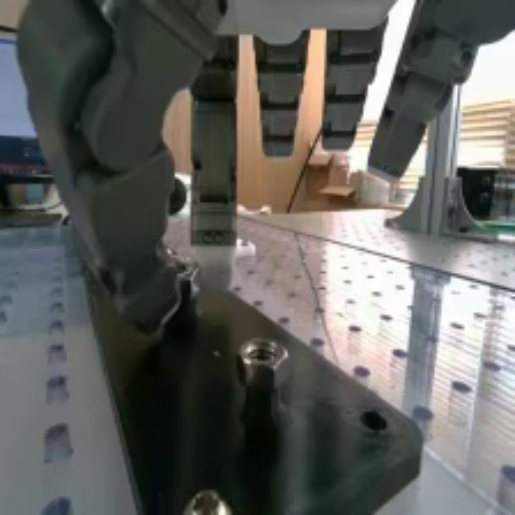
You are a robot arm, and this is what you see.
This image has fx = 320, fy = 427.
Edge to edge, how wide is the larger nut at x=263, y=366? Use centimetres. Tell me briefly.
Something like 1.3 cm.
